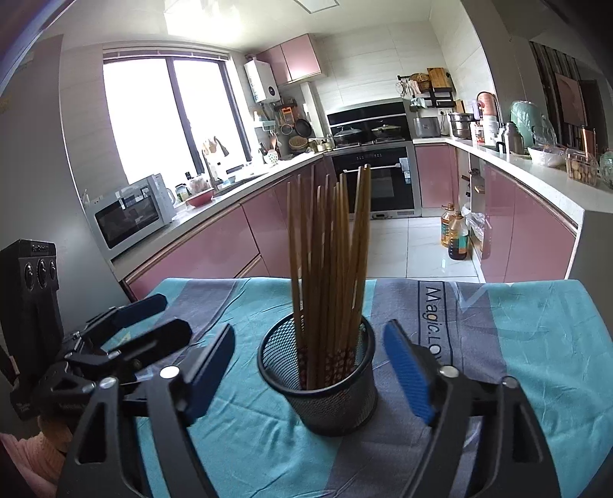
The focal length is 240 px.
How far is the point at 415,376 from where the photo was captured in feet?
0.254

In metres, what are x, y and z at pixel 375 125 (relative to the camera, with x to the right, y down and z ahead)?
(0.711, -1.475, 2.087)

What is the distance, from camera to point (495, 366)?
0.563ft

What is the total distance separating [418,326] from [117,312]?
0.319 meters

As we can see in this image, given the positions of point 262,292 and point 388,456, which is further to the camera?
point 262,292

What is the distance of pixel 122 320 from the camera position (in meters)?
0.161

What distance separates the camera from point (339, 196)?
19.5 centimetres

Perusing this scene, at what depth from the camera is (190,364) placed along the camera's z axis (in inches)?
3.09

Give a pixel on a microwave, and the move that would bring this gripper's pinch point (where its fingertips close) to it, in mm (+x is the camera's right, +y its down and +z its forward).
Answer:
[130, 214], offset (-755, -253, 642)

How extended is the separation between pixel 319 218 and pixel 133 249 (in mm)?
913

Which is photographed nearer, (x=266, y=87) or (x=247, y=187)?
(x=247, y=187)

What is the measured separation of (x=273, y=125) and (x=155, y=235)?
6.641ft

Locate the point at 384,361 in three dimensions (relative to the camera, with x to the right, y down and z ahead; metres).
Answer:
(0.085, 0.106, 0.235)

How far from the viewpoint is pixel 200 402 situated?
69 mm

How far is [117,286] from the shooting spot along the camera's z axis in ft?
1.756

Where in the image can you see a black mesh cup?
(329,402)

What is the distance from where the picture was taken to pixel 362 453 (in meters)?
0.154

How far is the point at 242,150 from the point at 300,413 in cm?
249.9
